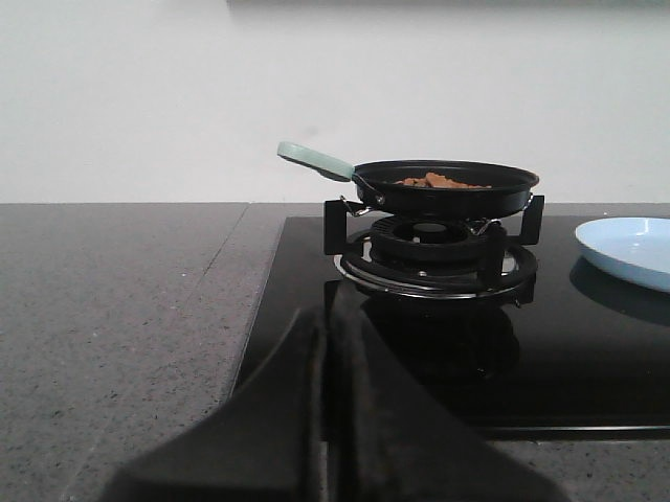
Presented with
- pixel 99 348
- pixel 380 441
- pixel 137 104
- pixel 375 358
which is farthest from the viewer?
pixel 137 104

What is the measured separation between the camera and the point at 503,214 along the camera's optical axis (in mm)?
405

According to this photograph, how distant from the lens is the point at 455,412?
0.899 ft

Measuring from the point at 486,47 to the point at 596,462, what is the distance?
583 millimetres

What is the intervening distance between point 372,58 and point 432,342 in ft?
1.539

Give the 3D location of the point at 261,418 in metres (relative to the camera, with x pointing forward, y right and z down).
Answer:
(0.067, -0.010, 0.025)

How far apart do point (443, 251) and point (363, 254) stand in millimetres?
75

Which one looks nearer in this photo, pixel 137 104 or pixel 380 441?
pixel 380 441

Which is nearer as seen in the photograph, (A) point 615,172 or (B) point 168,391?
(B) point 168,391

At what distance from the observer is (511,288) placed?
0.426 m

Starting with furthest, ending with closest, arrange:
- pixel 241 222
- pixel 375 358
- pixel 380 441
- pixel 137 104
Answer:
pixel 137 104 > pixel 241 222 > pixel 375 358 > pixel 380 441

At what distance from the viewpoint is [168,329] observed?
1.213 feet

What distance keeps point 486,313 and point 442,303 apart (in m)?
0.034

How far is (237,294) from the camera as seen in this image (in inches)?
16.91

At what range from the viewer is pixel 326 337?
0.352ft

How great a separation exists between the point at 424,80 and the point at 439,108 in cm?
4.4

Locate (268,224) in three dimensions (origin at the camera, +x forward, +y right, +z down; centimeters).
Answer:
(63.8, -8.4, -0.4)

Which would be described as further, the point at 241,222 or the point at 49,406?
the point at 241,222

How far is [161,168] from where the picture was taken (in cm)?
73.8

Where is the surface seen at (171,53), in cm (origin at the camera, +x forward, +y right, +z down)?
(69.2, -22.0, -23.3)

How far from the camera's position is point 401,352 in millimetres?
332

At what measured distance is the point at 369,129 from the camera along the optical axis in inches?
28.66

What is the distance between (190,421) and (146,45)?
56.9 cm
